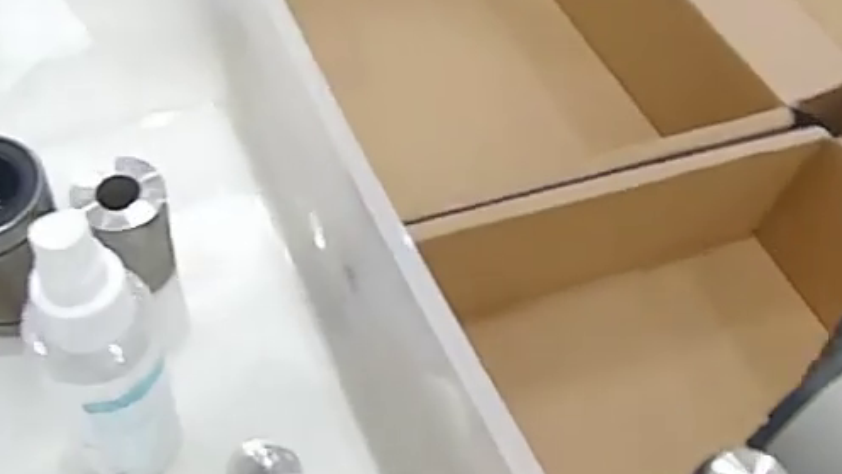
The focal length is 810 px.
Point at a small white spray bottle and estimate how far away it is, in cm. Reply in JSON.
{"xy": [90, 332], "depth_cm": 22.9}
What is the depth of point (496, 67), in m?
0.447
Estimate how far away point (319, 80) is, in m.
0.300
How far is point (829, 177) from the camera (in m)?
0.346
